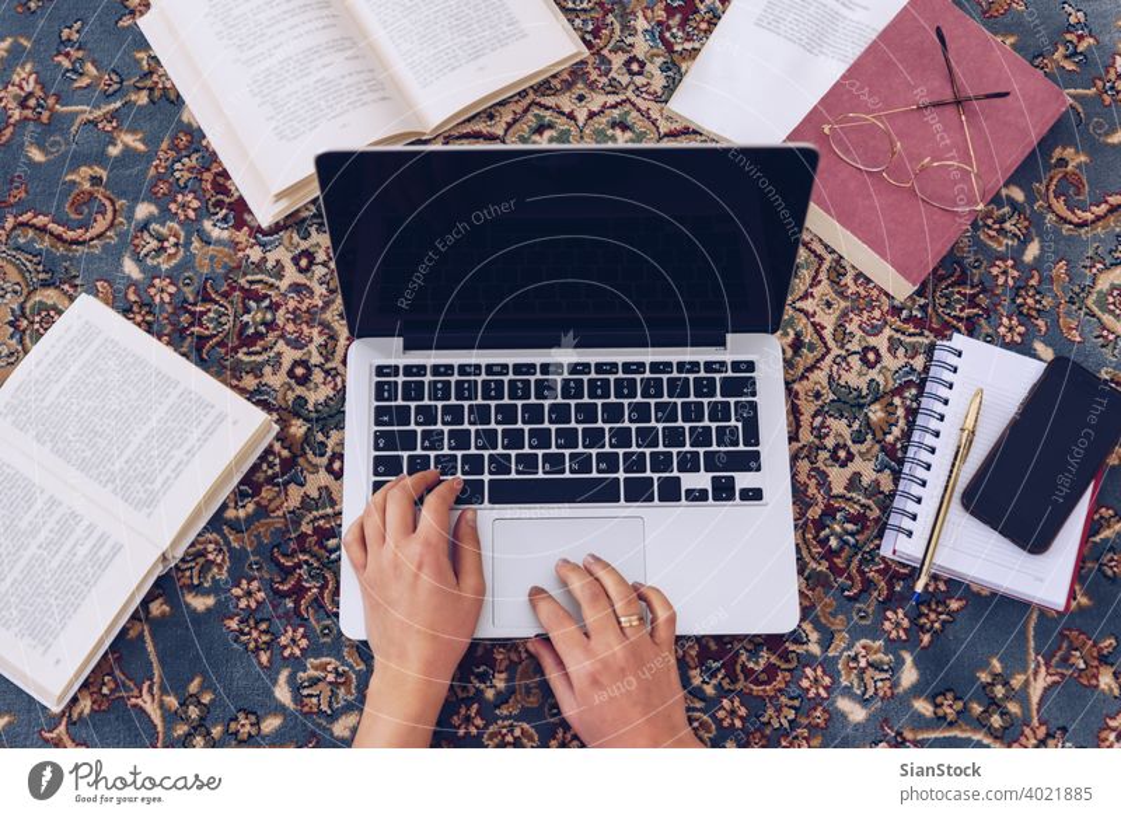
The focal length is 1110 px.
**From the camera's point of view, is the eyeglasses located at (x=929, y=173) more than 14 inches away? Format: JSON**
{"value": true}

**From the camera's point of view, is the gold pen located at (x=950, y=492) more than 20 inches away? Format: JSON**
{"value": true}

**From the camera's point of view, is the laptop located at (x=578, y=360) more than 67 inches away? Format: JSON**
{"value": false}

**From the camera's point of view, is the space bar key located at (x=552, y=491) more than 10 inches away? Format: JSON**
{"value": true}

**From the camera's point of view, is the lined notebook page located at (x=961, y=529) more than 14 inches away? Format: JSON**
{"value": true}

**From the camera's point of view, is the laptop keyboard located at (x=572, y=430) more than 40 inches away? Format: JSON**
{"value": false}

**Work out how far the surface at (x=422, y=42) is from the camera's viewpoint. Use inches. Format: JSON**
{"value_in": 32.4}

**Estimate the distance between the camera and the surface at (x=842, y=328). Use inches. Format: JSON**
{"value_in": 31.9}

